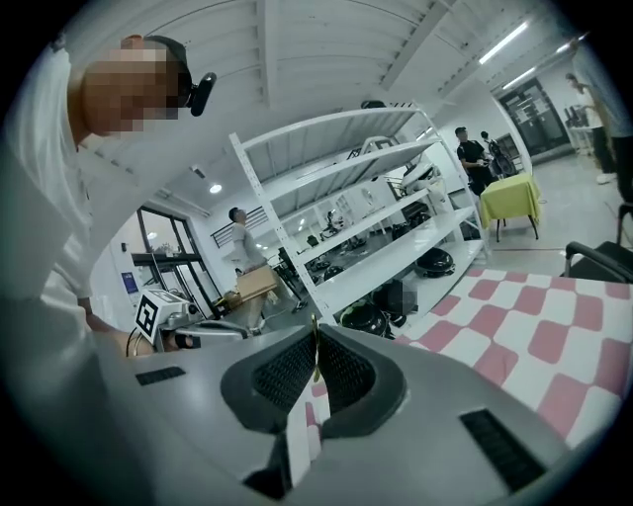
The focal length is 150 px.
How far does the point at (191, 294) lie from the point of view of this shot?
Maybe 152.3 in.
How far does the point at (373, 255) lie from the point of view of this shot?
Maybe 60.2 in.
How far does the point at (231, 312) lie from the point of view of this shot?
Maybe 179.6 in.
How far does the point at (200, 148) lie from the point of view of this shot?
Maybe 50.1 in.
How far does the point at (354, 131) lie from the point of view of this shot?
Maybe 49.0 in.
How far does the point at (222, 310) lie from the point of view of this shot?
Maybe 187.0 in.
